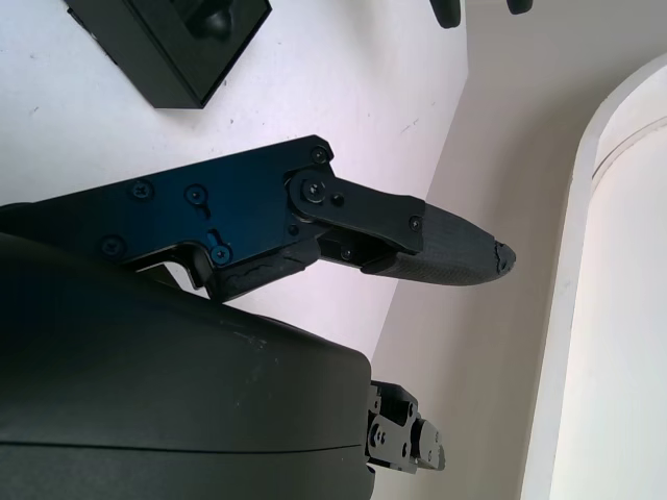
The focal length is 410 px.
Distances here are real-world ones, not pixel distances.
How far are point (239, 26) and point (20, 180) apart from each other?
0.133 m

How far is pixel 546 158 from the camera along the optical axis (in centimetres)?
112.2

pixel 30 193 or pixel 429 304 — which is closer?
pixel 30 193

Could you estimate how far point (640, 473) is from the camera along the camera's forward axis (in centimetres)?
74.7

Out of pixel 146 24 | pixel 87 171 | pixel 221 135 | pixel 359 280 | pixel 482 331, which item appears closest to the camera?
pixel 146 24

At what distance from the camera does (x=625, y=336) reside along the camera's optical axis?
85.2cm

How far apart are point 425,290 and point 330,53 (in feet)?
2.341

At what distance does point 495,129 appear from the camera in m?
1.212

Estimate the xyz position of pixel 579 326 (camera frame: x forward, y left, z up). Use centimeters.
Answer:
(89.3, -52.1, -16.6)

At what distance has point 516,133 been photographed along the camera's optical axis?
46.59 inches

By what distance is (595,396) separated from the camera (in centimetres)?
82.3

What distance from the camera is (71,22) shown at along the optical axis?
18.7 cm

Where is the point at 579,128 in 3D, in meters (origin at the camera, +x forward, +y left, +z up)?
(1.109, -0.648, 0.334)

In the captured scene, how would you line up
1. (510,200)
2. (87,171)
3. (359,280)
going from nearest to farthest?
1. (87,171)
2. (359,280)
3. (510,200)

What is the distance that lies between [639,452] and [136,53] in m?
0.984

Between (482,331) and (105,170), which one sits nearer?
(105,170)

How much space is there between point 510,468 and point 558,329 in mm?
285

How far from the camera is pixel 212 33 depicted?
0.681ft

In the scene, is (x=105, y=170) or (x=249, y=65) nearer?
(x=105, y=170)

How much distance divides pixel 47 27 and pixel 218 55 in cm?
7.4

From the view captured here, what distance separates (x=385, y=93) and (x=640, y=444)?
2.610ft

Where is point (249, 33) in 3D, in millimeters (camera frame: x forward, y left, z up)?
(232, 53, 124)

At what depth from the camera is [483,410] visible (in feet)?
2.781
